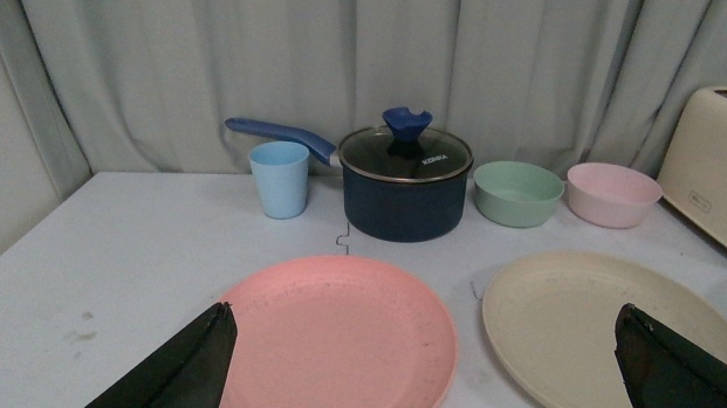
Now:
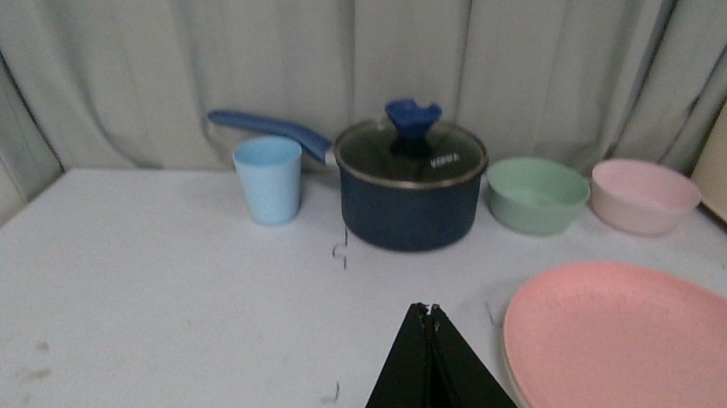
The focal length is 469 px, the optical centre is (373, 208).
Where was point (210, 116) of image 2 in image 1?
[227, 123]
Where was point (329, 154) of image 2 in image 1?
[333, 157]
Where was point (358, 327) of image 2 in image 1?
[359, 302]
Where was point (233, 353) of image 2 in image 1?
[251, 321]
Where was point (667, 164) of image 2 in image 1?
[636, 167]
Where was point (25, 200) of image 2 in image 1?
[60, 198]
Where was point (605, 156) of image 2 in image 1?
[580, 160]
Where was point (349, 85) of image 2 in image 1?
[351, 96]
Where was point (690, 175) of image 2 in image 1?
[656, 177]
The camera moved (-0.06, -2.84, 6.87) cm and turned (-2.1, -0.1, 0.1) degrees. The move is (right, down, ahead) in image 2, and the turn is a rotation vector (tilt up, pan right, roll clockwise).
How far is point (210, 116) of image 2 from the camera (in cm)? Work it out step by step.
Match in image 1: (227, 123)
Lens distortion: small
Without the rotation = (227, 123) rotated by (2.1, 0.1, -0.1) degrees = (227, 105)
Parallax in x = 227 - 210 = 17 px
Pixels from centre = 227 - 373 = -146 px
Depth = (focal length * move right - pixels from centre * move ahead) / parallax = (469 * (-0.06) - (-146) * 6.87) / 17 = (-28.14 - (-1003.02)) / 17 = 974.88 / 17 = 57.3 cm
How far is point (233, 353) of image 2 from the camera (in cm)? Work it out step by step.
Match in image 1: (251, 321)
Lens distortion: small
Without the rotation = (251, 321) rotated by (2.1, 0.1, -0.1) degrees = (253, 303)
Parallax in y = 303 - 353 = -50 px
Pixels from centre = 303 - 208 = 95 px
Depth = (focal length * move down - pixels from centre * move ahead) / parallax = (469 * (-2.84) - 95 * 6.87) / (-50) = (-1331.96 - 652.65) / (-50) = -1984.61 / (-50) = 39.7 cm
